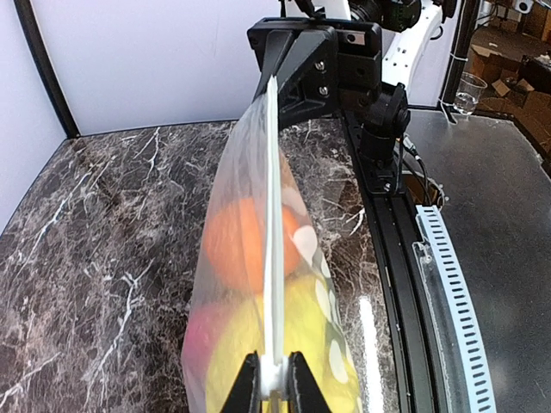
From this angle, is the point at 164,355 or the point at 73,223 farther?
the point at 73,223

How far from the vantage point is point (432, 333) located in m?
0.297

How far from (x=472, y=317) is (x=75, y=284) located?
0.557 metres

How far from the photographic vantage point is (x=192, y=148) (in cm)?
56.7

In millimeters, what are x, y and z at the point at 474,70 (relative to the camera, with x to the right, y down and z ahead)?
(2389, -1581, 2575)

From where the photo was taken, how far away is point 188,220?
442mm

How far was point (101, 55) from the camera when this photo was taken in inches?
22.47

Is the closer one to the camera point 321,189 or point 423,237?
point 423,237

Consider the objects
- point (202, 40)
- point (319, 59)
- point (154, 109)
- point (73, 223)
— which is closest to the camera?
point (319, 59)

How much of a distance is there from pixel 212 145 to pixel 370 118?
0.308m

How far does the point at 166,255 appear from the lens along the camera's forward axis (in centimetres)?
40.0

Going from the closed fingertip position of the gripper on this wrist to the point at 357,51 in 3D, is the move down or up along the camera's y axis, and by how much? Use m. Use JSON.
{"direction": "up", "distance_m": 0.164}

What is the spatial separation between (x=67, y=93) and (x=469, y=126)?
3.453 ft

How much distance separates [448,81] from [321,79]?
598 millimetres

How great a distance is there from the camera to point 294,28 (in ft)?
0.580

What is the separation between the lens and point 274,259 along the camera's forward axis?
9.7 centimetres

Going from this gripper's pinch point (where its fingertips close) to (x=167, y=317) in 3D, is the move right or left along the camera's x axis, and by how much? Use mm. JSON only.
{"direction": "left", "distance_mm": 128}

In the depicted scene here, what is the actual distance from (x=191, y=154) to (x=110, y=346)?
0.374 metres

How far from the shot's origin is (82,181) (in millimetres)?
526

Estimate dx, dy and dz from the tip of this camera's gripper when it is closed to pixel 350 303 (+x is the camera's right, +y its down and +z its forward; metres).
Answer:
(0.099, 0.062, 0.246)

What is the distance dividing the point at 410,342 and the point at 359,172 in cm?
29.8

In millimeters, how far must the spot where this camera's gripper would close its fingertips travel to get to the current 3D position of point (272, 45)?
186

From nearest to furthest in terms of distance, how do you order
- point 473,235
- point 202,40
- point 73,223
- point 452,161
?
1. point 473,235
2. point 73,223
3. point 452,161
4. point 202,40

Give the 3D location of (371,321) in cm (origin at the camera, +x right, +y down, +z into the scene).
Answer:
(12.3, 13.5, 32.0)

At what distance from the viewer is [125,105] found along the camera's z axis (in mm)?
677

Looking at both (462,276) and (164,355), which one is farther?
(462,276)

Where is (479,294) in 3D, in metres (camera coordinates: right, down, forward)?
(0.288, 0.119, 0.320)
